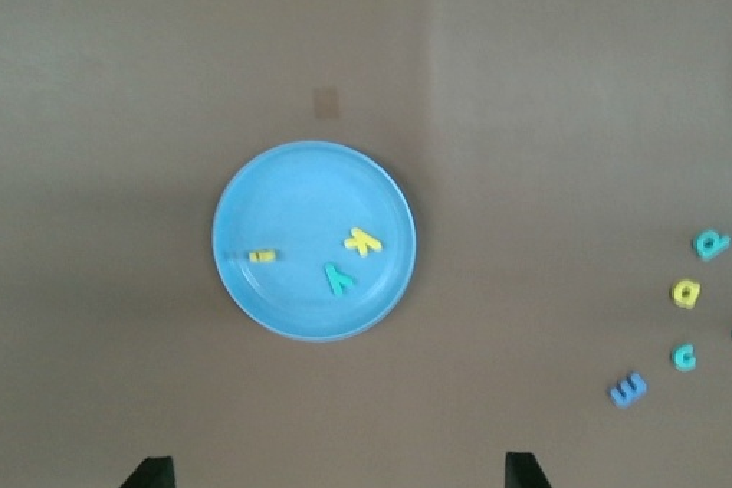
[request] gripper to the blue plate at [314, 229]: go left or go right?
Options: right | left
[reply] left
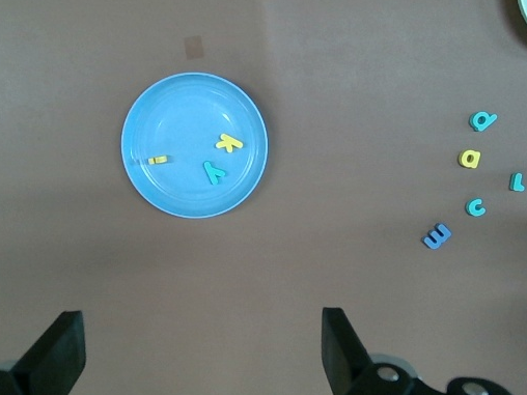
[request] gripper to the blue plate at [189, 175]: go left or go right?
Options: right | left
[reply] left
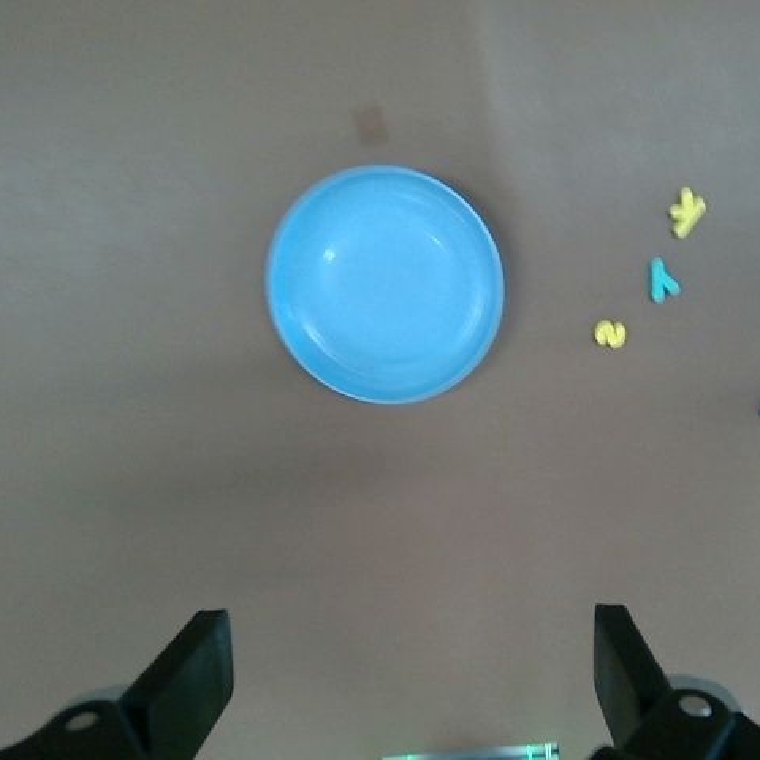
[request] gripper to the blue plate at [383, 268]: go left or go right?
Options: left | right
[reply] left
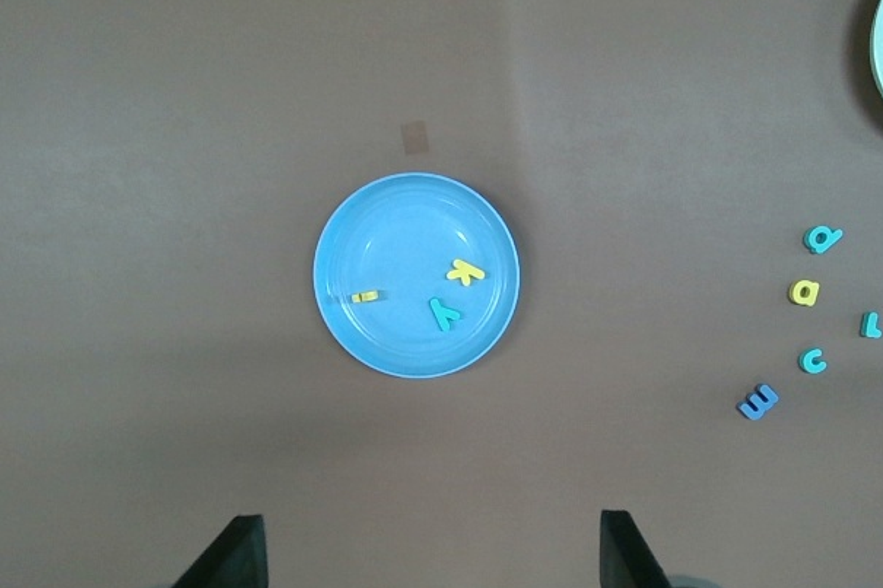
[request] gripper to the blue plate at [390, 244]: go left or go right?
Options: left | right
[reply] left
